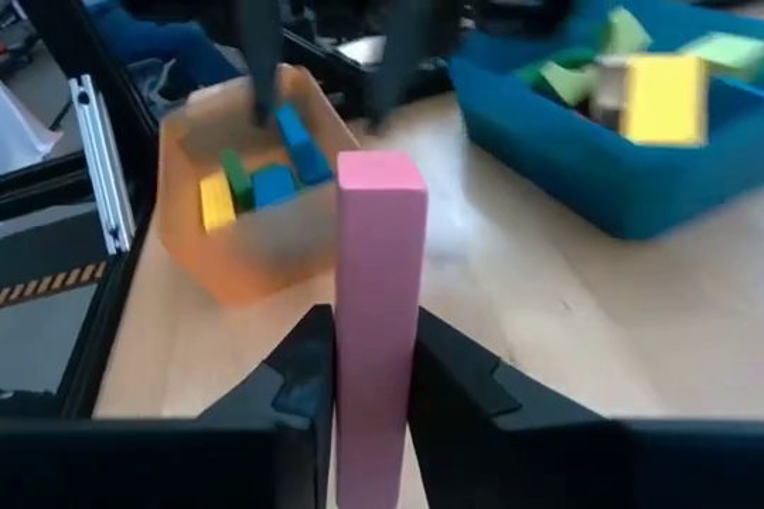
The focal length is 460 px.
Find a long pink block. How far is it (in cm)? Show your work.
Location: (375, 306)
Endpoints: (335, 329), (416, 330)
Span in pixels = sqrt((416 - 335)**2 + (330 - 329)**2) = 81 px
True span ~ 1.5 cm
Distance = focal length * true span / span in pixels = 460 * 1.5 / 81 = 8.5 cm
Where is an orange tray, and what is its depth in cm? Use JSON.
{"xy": [235, 269], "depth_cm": 27.5}
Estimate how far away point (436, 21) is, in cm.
16.1
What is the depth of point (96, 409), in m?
0.270
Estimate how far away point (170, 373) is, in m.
0.273
